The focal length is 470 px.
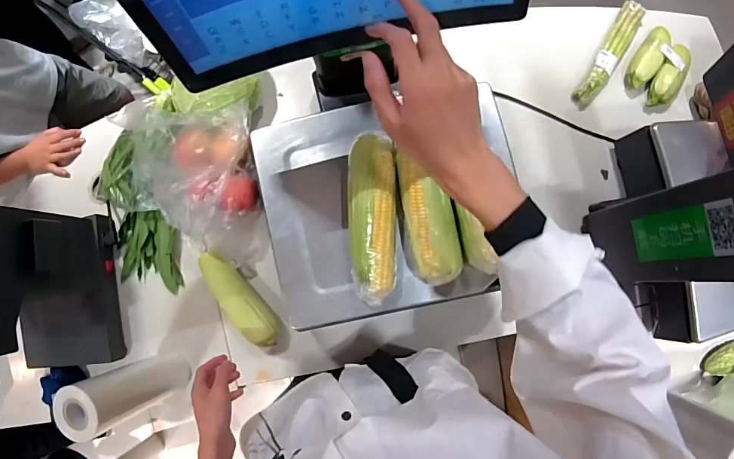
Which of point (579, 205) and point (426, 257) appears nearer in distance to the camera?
point (426, 257)

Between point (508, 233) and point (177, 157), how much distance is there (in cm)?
55.3

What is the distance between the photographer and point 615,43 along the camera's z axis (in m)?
0.779

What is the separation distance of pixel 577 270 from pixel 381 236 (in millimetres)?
273

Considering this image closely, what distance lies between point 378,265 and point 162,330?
44.8 centimetres

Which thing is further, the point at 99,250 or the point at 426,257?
the point at 99,250

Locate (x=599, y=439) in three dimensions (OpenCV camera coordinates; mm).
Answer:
(189, 154, 305)

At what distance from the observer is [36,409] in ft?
2.559

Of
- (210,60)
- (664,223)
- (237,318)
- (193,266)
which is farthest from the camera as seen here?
(193,266)

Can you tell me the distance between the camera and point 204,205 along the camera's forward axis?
2.283 feet

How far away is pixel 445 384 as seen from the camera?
16.77 inches

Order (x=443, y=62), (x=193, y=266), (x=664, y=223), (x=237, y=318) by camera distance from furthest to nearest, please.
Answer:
(x=193, y=266) > (x=237, y=318) > (x=664, y=223) > (x=443, y=62)

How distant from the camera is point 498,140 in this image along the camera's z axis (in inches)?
24.90

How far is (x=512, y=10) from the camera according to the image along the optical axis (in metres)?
0.456

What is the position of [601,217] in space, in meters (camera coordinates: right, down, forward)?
(0.386, -0.035, 0.698)

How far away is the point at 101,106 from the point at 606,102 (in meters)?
1.192

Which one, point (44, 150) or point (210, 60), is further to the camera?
point (44, 150)

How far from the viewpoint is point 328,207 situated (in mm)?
640

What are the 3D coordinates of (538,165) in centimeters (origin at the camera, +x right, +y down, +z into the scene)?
(30.5, -12.3, 78.4)

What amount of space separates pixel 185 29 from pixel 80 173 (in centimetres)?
59.0

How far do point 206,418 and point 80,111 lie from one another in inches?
36.38

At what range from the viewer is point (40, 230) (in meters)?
0.559

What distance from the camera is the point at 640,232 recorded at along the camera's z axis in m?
0.582
